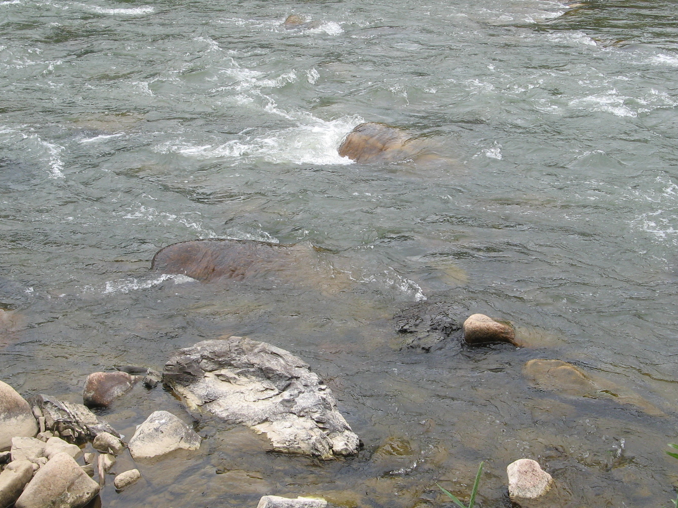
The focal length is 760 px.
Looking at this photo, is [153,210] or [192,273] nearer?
[192,273]

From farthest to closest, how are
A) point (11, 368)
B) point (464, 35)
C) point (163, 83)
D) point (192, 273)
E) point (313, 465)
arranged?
point (464, 35) > point (163, 83) > point (192, 273) > point (11, 368) > point (313, 465)

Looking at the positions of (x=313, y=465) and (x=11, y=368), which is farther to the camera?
(x=11, y=368)

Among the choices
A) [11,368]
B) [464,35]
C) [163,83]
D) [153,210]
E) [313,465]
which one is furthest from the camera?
[464,35]

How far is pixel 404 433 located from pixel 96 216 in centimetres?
377

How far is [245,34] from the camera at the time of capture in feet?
41.4

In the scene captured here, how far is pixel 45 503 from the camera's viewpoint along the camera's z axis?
354 centimetres

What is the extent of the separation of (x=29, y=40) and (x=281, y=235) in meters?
7.88

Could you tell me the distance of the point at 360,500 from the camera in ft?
11.9

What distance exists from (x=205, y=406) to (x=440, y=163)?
413 cm

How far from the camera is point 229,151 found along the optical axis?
8.01 meters

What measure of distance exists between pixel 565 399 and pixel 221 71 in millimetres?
7778

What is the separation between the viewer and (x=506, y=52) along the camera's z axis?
11.5m

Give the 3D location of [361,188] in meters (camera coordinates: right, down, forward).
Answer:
(0.21, -0.62, 7.15)

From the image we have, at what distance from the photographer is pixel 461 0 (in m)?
15.7

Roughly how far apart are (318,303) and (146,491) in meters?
1.94

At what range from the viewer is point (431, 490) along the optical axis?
369cm

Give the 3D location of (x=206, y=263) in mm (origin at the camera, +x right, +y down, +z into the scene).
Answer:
(-980, 67, 5764)

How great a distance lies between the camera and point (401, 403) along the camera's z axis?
4.33 m

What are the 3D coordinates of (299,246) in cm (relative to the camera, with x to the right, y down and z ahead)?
(-31, -6, 607)

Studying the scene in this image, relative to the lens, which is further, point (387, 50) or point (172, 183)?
point (387, 50)

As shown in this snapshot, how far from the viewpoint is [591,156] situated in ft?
25.3

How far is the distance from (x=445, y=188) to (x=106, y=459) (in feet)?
13.8
